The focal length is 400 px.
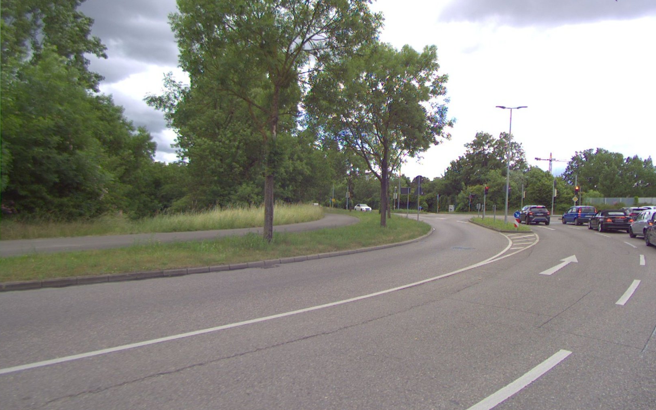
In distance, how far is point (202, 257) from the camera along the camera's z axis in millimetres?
9608

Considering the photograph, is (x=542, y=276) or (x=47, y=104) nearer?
(x=542, y=276)

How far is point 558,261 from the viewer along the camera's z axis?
10.6 m

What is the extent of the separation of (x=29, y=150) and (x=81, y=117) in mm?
3359

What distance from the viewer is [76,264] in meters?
8.14

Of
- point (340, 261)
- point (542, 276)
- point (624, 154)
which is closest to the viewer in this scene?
point (542, 276)

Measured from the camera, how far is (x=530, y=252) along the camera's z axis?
12.7m

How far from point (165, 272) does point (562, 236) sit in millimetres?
18015

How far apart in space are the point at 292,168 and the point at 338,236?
30.9m

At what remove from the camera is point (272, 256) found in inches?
417

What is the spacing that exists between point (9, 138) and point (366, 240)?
39.6 feet

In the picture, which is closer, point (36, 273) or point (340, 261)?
point (36, 273)

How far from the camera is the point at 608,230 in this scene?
23099mm

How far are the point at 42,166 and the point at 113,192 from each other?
20.0 ft

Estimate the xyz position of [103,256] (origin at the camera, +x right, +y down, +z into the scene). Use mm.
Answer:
(-4793, 1066, 8754)

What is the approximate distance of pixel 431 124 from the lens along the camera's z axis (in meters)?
21.4

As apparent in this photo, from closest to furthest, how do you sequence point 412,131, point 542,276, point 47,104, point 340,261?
1. point 542,276
2. point 340,261
3. point 47,104
4. point 412,131

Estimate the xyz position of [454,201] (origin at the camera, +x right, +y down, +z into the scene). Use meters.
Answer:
(23.76, -0.57, 73.93)

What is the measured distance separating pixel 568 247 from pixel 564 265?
15.4 ft

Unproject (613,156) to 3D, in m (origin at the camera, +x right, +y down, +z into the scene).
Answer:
(55.92, -9.21, 75.35)

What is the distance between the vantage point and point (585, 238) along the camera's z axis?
18.1 metres

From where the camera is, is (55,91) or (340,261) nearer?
(340,261)

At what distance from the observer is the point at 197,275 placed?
8358mm
